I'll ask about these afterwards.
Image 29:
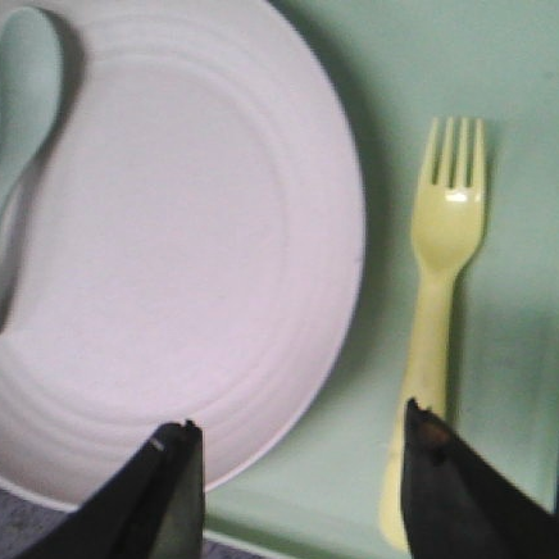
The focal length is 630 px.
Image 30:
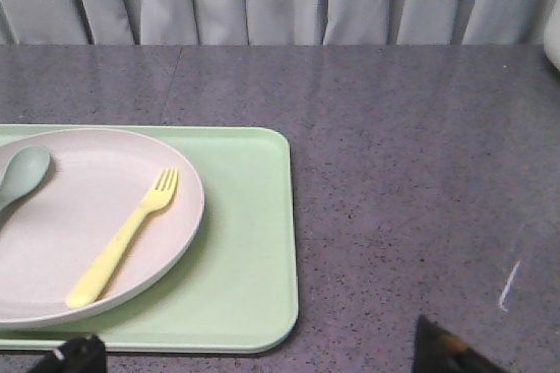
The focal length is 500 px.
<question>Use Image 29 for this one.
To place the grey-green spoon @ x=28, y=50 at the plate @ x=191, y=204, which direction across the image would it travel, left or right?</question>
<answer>Right.</answer>
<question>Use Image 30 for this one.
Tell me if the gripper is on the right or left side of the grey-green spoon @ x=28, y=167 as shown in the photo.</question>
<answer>Right.</answer>
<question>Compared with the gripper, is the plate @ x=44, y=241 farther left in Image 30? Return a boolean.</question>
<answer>True</answer>
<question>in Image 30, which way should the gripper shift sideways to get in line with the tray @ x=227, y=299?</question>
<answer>Left.</answer>
